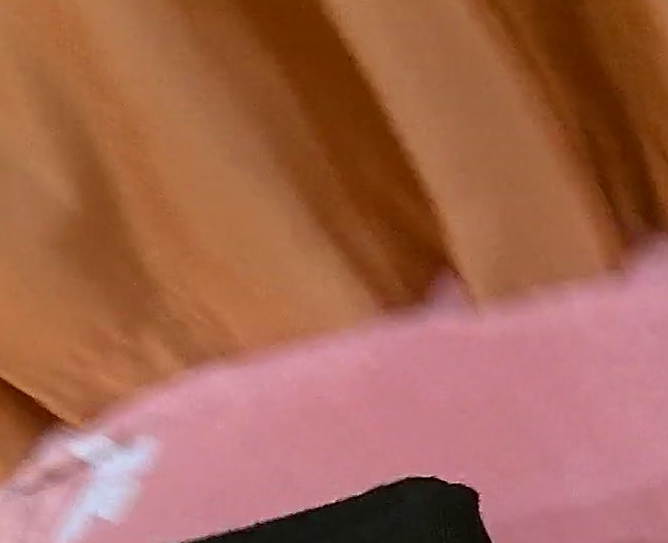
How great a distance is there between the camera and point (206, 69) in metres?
0.319

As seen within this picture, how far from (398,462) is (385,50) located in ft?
0.667

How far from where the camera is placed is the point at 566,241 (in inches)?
12.49

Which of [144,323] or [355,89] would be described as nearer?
[355,89]

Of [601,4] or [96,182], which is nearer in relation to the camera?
[601,4]

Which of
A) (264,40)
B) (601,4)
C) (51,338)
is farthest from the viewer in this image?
(51,338)

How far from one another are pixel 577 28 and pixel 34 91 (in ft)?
0.930

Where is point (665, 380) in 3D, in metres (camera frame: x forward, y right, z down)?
(0.251, 0.151, 0.045)

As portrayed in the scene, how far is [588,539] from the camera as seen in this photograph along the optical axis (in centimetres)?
21.0

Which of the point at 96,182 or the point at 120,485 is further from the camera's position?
the point at 120,485

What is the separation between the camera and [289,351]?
0.421m

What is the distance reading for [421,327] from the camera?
0.375 metres

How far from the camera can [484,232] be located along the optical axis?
0.323 meters

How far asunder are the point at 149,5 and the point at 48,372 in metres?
0.281

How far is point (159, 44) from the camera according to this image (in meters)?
0.304

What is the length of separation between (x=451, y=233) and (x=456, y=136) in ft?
0.187

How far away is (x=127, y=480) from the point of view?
1.505ft

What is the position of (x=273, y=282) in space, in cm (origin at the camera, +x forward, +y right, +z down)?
(39.0, -3.8, 0.6)

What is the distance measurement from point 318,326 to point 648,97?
0.244 metres

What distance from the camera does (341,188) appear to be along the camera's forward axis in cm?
35.4

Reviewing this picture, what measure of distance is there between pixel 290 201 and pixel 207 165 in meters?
0.053

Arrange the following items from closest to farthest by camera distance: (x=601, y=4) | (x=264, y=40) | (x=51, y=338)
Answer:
(x=601, y=4) → (x=264, y=40) → (x=51, y=338)

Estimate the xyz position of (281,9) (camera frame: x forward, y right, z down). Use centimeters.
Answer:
(30.3, -3.1, -13.8)
